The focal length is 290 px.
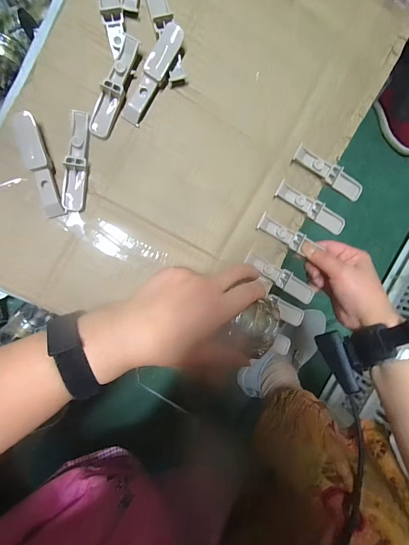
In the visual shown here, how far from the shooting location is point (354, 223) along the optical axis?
67.8 cm

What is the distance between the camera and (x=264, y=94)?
12.57 inches

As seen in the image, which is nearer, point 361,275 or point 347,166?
point 361,275

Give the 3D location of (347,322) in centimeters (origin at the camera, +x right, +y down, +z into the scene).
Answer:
(16.3, 5.7, 33.1)

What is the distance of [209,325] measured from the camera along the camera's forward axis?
0.24m

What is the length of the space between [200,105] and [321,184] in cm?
16.6

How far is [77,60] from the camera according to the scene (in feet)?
0.99

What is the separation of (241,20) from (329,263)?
276 millimetres

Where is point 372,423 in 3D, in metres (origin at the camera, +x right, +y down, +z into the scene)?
(0.191, 0.172, 0.329)

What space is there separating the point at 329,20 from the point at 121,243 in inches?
13.12

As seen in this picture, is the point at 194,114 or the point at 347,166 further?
the point at 347,166

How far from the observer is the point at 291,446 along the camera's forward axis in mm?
377

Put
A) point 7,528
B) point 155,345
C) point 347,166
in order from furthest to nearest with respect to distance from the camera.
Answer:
1. point 347,166
2. point 7,528
3. point 155,345

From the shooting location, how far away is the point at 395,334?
11.31 inches

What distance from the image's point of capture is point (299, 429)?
0.39m

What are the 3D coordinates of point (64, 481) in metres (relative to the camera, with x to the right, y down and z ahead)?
(-0.169, 0.252, 0.350)

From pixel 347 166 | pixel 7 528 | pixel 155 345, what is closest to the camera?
pixel 155 345

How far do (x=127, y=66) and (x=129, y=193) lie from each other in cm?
12.4

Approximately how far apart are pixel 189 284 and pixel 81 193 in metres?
0.16

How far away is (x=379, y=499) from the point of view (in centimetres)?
27.5

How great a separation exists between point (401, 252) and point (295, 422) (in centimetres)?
51.2

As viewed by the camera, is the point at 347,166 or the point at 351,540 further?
the point at 347,166

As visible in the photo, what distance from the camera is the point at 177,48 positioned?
0.29m
